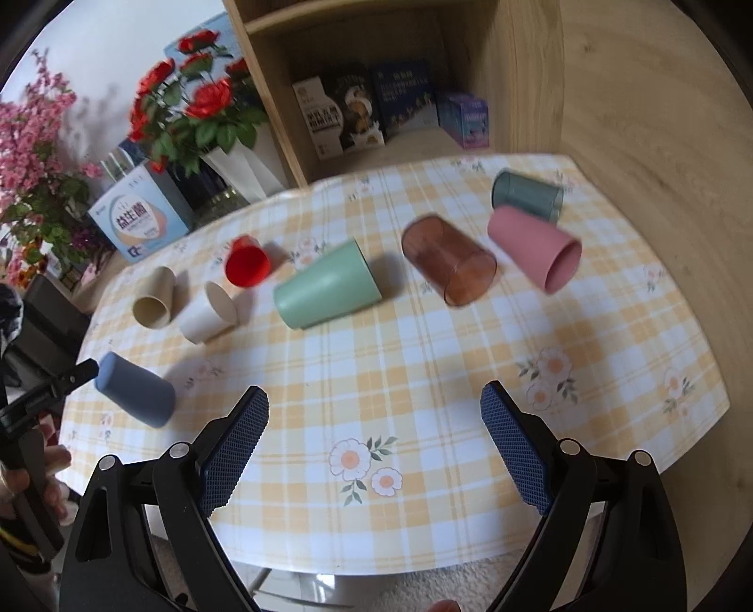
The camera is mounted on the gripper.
I want a half-size crop that excludes the blue cup @ (x=137, y=390). Which half do I discard, left or right? Answer: Left.
Which side of the blue cup @ (x=137, y=390) is the brown cup @ (x=453, y=262) not on, right or left? Answer: Left.
If I crop a thin strip at a time from the right side, which of the brown cup @ (x=453, y=262) or the mint green cup @ (x=338, y=285) stays in the picture longer? Answer: The mint green cup.
Suppose the robot wants the red cup @ (x=545, y=251) to leave its view as fast as possible. Should it rotate the camera right or left? Answer: Left.
Sweeping your eyes across the image from left to right, which do you reach first, the mint green cup @ (x=338, y=285) or the red cup @ (x=545, y=251)? Answer: The mint green cup.
